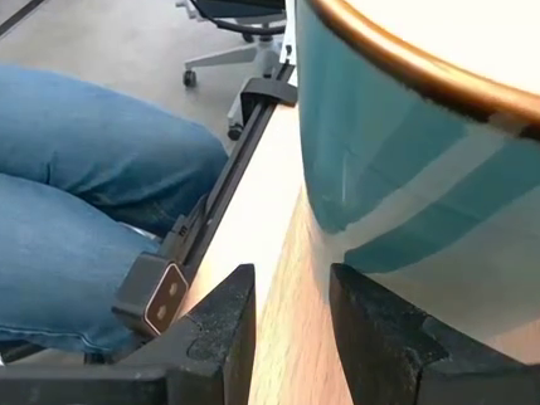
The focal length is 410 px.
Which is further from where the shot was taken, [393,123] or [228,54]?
[228,54]

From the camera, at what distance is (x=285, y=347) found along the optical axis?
278mm

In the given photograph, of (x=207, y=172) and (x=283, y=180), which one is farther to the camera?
(x=207, y=172)

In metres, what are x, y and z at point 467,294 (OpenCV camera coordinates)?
(0.048, 0.023, 0.100)

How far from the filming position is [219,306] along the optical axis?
0.08 m

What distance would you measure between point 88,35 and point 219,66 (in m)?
0.68

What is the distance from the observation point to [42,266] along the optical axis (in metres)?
0.45

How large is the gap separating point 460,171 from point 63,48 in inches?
84.56

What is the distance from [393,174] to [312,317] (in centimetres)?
23.1

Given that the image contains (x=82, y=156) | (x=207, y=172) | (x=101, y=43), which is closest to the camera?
(x=82, y=156)

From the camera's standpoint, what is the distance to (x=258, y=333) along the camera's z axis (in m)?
0.28

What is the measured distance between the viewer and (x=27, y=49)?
1.85 m

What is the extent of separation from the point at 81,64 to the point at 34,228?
155.4cm

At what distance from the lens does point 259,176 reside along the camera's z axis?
14.30 inches

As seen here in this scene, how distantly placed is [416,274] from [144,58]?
1.90 meters

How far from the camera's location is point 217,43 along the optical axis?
5.991 ft

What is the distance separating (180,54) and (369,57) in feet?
6.17

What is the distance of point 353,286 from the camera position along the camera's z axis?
9.1 cm

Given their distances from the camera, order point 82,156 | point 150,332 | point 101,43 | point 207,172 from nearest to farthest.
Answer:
point 150,332 < point 82,156 < point 207,172 < point 101,43

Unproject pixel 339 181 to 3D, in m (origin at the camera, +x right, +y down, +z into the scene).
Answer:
(0.015, -0.004, 0.088)

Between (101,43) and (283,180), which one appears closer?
(283,180)

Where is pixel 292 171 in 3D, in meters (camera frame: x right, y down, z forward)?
(0.020, -0.027, 0.365)

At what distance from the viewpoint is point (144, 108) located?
24.46 inches
